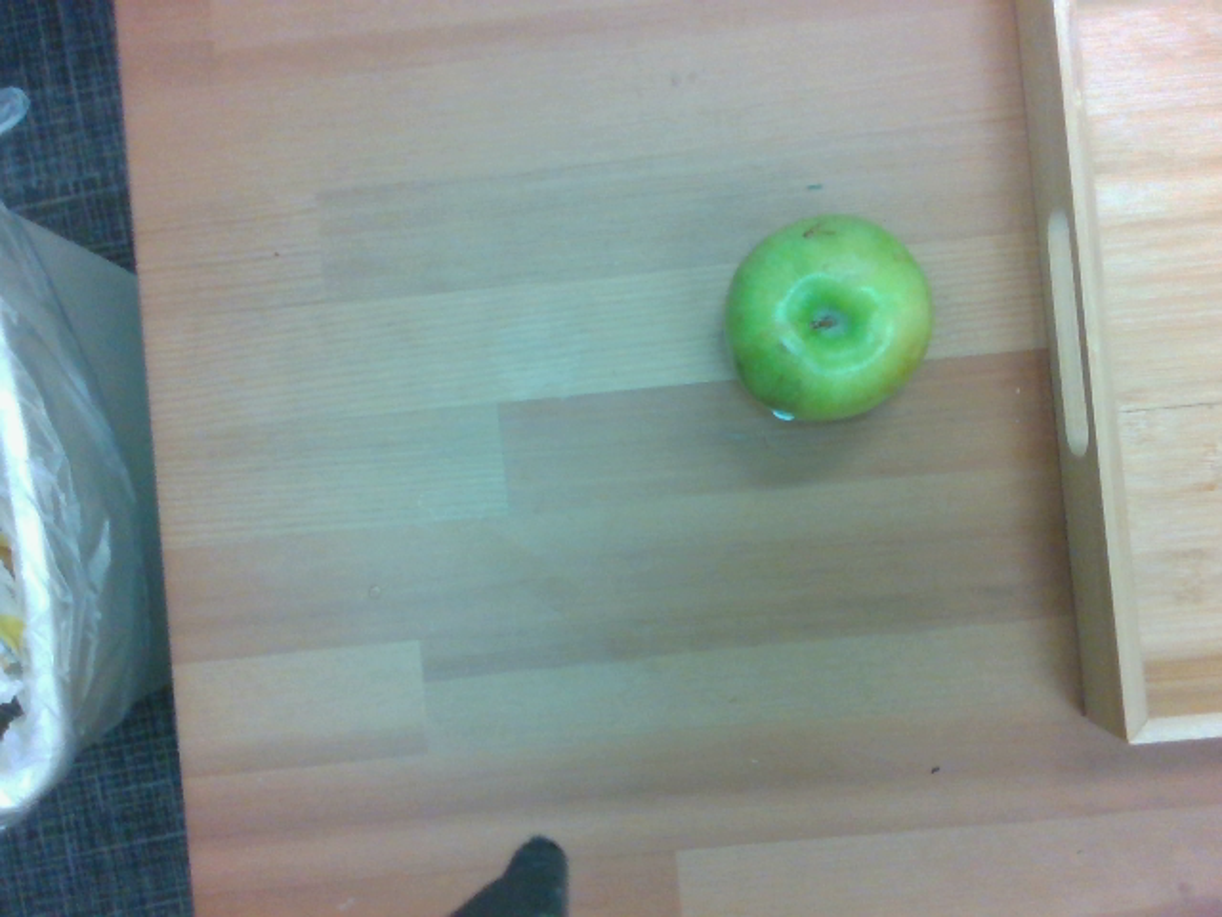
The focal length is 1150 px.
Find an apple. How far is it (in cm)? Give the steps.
Pixel: (829, 306)
Opposite edges: (731, 347), (928, 287)
Apparent span = √((928 - 731)² + (347 - 287)²) = 206 px
True span ≈ 6.4 cm
Distance from the camera = focal length × true span / apparent span = 1150 × 6.4 / 206 = 35.7 cm
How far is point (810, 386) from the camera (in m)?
0.363
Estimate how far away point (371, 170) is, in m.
0.418
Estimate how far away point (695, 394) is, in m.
0.412
